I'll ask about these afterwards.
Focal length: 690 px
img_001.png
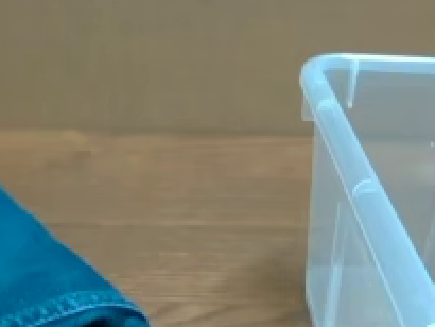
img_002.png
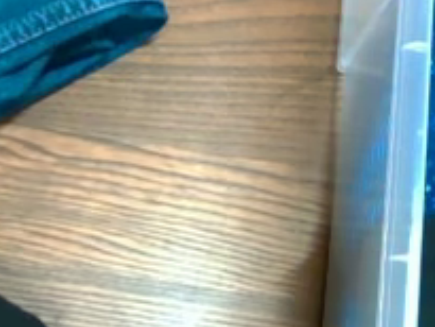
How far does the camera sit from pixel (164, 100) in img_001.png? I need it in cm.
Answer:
Somewhere near 62.1 cm.
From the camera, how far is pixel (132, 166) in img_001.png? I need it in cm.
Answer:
The depth is 55.9 cm.
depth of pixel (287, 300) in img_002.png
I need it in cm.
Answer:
I'd estimate 35.8 cm.
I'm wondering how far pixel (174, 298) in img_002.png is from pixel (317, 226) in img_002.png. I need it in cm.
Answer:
Straight line: 8.7 cm.
